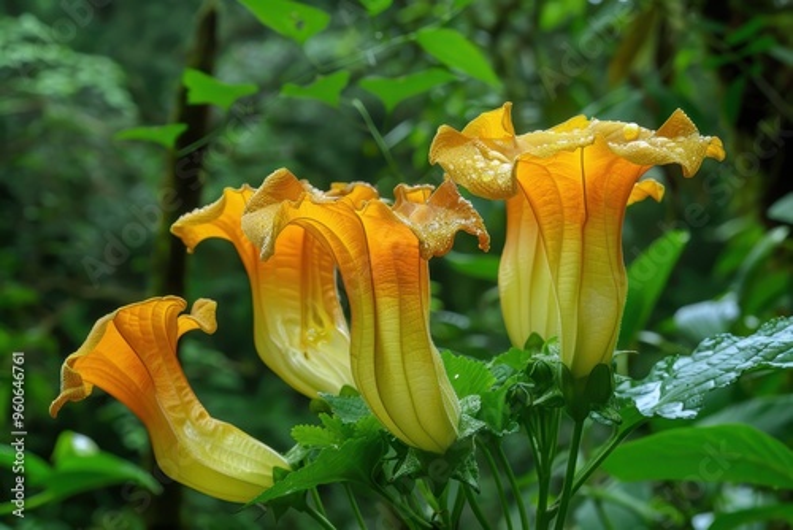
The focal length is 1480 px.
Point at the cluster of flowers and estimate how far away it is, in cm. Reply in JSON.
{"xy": [389, 284], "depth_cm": 60.4}
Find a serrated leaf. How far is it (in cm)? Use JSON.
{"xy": [332, 468], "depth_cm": 60.2}
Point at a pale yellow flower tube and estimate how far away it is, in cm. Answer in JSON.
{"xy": [566, 215], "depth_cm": 62.6}
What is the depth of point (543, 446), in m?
0.642
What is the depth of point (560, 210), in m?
0.625
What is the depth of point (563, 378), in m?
0.625
